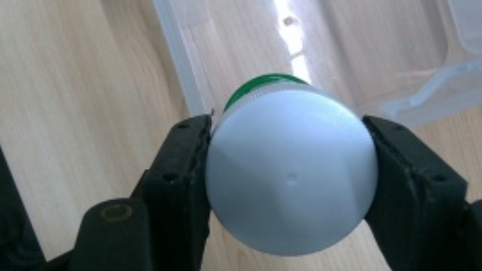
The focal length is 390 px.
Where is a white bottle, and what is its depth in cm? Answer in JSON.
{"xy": [289, 173], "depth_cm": 8.7}
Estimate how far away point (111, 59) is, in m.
0.271
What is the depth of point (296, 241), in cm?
9.0
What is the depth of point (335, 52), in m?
0.277
